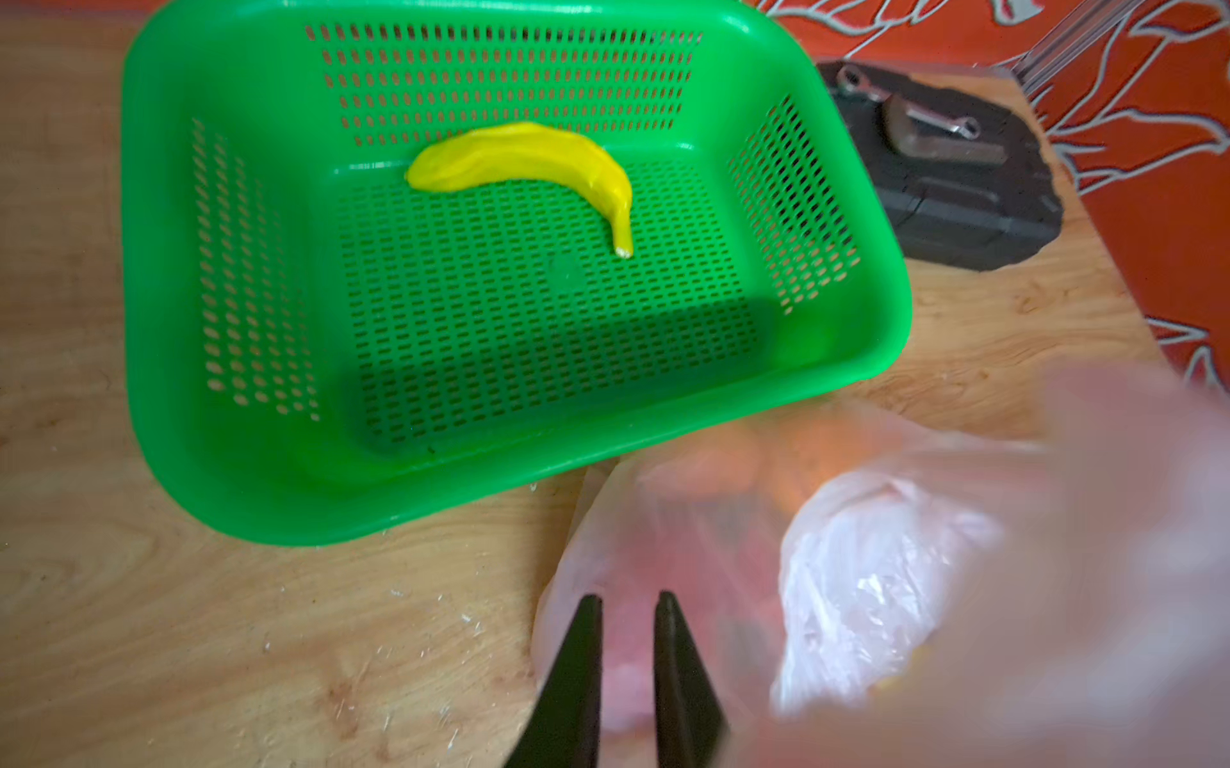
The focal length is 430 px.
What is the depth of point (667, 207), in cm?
34.9
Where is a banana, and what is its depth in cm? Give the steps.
Pixel: (519, 150)
Edges: (440, 142), (630, 206)
Size in pixels = √((630 - 440)² + (206 - 142)²) = 200 px
Physical size ≈ 13.3 cm
Depth = focal length · physical size / size in pixels = 430 · 13.3 / 200 = 28.6 cm
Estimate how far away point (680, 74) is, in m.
0.32
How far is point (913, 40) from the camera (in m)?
0.51
